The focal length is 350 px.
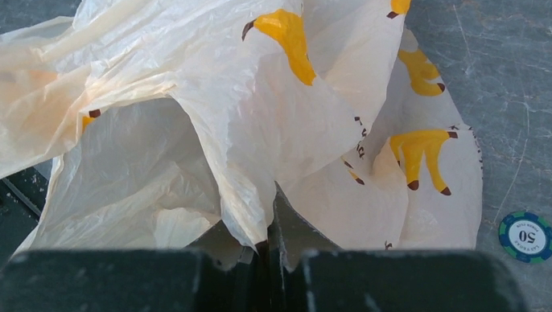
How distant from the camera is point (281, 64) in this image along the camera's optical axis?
0.113 meters

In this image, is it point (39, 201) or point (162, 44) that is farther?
point (39, 201)

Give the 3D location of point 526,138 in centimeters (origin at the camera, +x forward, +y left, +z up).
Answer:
(30.9, -22.0, 1.5)

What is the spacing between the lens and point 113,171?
9.73 inches

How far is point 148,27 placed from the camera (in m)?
0.137

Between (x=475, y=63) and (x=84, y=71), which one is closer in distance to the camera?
(x=84, y=71)

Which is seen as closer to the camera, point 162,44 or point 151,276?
point 151,276

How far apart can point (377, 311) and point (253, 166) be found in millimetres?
71

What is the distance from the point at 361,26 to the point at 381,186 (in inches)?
4.43

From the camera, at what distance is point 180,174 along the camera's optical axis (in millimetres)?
272

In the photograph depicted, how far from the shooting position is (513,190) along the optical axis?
0.297 meters

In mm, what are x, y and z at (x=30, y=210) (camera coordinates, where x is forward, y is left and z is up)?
(359, 260, -57)

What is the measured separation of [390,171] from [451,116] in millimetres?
90

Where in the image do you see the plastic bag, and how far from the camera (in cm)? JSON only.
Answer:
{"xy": [192, 75], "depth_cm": 11.3}

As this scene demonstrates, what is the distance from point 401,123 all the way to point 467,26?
139mm

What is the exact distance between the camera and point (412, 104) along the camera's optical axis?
0.312 m

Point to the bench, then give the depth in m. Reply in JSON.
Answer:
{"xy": [540, 51], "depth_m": 0.331}

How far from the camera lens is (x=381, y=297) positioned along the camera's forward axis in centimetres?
3.1

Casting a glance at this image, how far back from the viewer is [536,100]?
31.7 centimetres
